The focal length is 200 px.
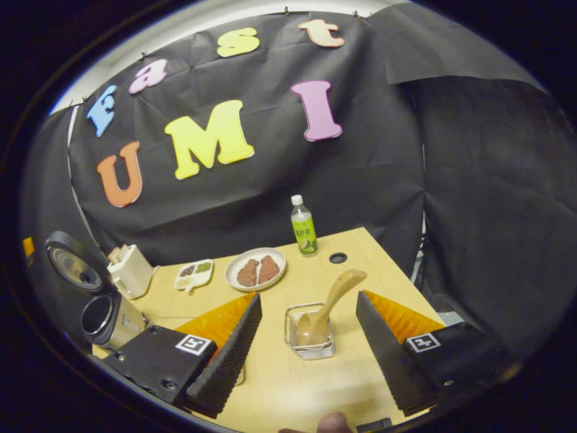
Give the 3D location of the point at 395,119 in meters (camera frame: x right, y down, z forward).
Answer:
(0.489, -0.529, 0.710)

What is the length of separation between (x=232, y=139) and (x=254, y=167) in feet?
0.579

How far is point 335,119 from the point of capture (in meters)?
0.740

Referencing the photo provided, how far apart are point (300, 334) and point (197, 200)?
2.464 ft

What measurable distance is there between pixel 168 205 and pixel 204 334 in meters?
0.894

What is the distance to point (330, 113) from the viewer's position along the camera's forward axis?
0.729 meters

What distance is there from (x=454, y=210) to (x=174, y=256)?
4.491 ft

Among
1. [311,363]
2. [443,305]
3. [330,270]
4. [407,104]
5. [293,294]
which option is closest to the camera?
[311,363]

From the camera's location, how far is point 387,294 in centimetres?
38.0

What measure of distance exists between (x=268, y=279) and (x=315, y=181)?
513mm

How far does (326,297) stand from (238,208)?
569mm

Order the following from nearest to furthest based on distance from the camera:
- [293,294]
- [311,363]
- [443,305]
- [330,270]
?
1. [311,363]
2. [293,294]
3. [330,270]
4. [443,305]

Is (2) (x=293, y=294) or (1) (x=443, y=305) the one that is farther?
(1) (x=443, y=305)

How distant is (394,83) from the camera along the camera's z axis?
2.078 ft

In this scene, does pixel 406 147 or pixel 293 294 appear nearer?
pixel 293 294

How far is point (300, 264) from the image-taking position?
23.74 inches

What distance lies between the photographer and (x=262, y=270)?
0.597m

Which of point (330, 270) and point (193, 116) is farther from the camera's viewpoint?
point (193, 116)

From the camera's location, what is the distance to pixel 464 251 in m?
0.591

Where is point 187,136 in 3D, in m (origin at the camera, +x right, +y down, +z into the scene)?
(-0.459, -0.402, 0.719)

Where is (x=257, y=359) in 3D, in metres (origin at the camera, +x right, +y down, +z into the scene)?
(-0.075, 0.339, 0.301)

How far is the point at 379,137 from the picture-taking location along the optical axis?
75.6cm

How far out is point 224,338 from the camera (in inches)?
3.08
